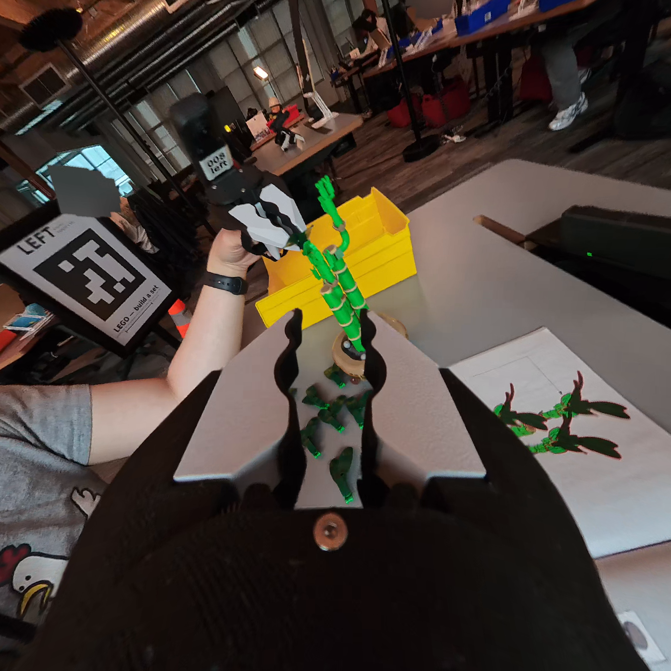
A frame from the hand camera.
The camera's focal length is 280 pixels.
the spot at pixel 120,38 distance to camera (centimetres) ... 431.3
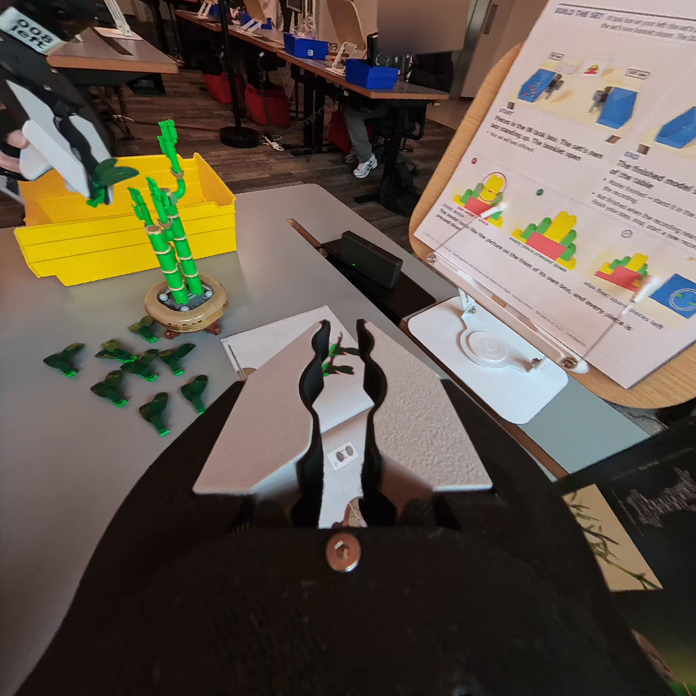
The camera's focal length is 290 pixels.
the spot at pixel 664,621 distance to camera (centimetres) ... 18.7
